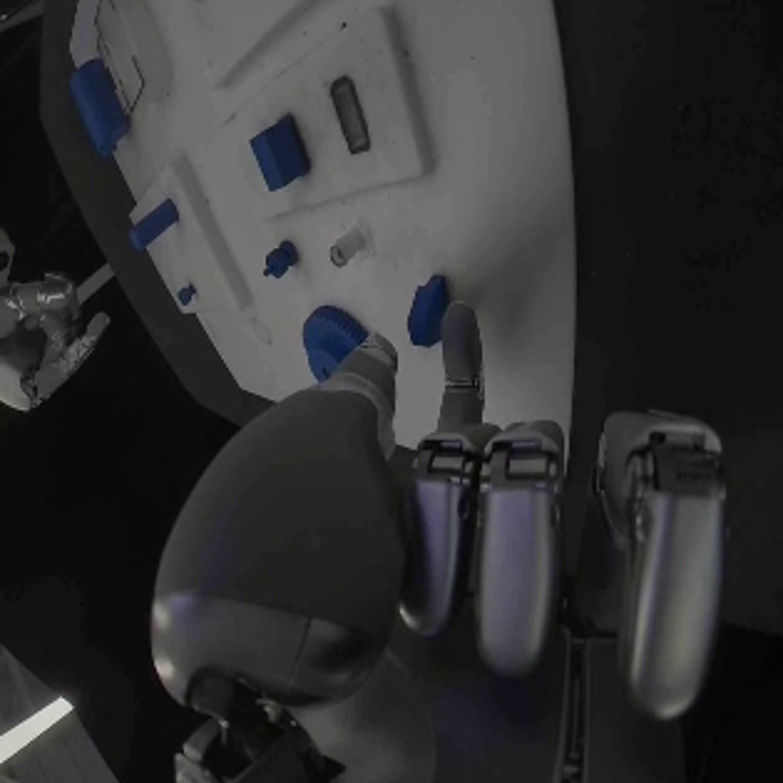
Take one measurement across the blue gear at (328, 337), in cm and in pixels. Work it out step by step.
Physical size ~ 3.7 cm
Edges: (309, 357), (349, 316)
Size in the image = sqrt((349 - 309)**2 + (357 - 316)**2) = 57 px
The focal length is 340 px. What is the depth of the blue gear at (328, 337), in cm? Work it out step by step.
Depth = focal length * physical size / size in the image = 340 * 3.7 / 57 = 22.1 cm
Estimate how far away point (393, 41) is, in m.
0.090
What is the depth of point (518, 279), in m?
0.130
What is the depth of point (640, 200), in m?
0.090
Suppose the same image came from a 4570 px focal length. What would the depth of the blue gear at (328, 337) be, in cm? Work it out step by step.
Depth = focal length * physical size / size in the image = 4570 * 3.7 / 57 = 296.6 cm
